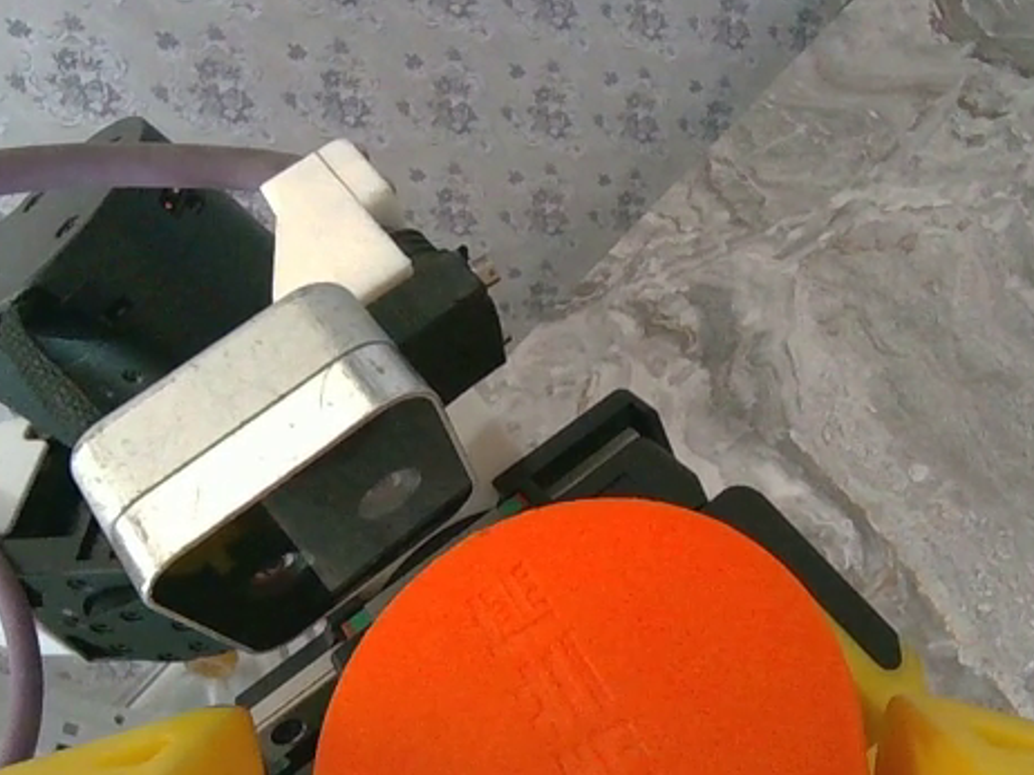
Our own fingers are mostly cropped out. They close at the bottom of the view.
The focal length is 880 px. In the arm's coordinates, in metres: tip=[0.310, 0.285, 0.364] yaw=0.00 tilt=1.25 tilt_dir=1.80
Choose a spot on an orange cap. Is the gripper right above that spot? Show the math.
Orange cap: pixel (589, 742)
Spot straight below the gripper: (570, 744)
Offset right in the image ≈ 0.012 m
Offset up in the image ≈ -0.007 m
Image right, in the arm's axes = (cos(yaw), sin(yaw)) = (cos(0.00), sin(0.00)) = (1.000, 0.000)
Image up, in the arm's axes = (-sin(yaw), cos(yaw)) = (0.000, 1.000)
Move = offset right × image right + offset up × image up = 0.012 × (1.000, 0.000) + (-0.007) × (0.000, 1.000) = (0.012, -0.007) m
Target = tip + move = (0.310, 0.285) + (0.012, -0.007) = (0.322, 0.278) m
Length of the move = √(0.012² + (-0.007)²) = 0.014 m
Lined up (within 0.02 m)? 0.014 < 0.02, so yes
